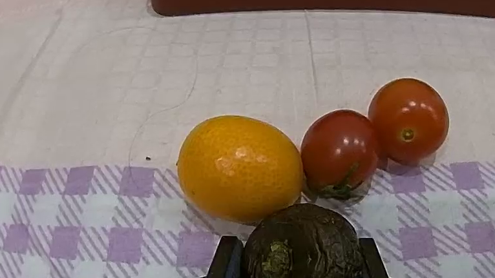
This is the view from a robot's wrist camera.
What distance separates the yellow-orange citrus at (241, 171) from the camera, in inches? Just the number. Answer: 4.5
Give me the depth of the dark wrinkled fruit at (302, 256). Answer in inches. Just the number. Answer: 3.9
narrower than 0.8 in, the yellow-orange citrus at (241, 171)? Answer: no
